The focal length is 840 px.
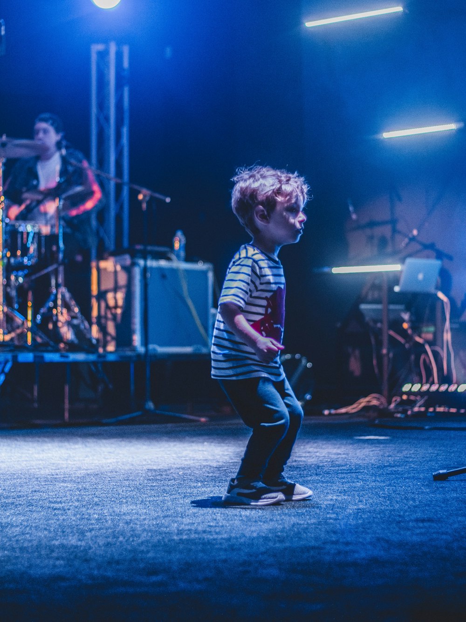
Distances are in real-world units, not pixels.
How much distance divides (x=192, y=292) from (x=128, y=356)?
46.1 inches

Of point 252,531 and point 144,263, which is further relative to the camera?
point 144,263

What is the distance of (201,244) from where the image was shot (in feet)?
29.2

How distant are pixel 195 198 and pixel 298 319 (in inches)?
67.6

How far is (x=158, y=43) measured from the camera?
884cm

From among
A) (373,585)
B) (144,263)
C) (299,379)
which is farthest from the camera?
(299,379)

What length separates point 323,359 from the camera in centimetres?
846

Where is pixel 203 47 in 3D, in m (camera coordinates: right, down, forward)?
(-0.31, -2.74, 8.70)

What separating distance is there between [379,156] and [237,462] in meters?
5.55

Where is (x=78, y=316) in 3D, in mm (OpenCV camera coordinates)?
(-1251, 42, 6785)

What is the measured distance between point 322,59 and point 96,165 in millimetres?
2525

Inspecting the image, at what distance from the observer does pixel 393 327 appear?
761cm

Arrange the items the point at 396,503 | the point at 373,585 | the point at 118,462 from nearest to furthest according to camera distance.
the point at 373,585 → the point at 396,503 → the point at 118,462

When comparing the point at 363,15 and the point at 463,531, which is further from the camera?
the point at 363,15

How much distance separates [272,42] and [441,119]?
184 cm

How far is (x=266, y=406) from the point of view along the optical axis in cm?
251

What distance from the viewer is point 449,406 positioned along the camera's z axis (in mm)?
6652

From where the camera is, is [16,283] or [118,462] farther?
[16,283]

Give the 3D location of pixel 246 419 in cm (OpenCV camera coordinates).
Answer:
(4, 33, 256)

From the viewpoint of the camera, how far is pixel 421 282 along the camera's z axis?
682 cm

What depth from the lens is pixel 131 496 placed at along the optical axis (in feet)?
8.95

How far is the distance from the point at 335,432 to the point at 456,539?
3176 mm

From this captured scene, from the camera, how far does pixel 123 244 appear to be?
27.2 feet
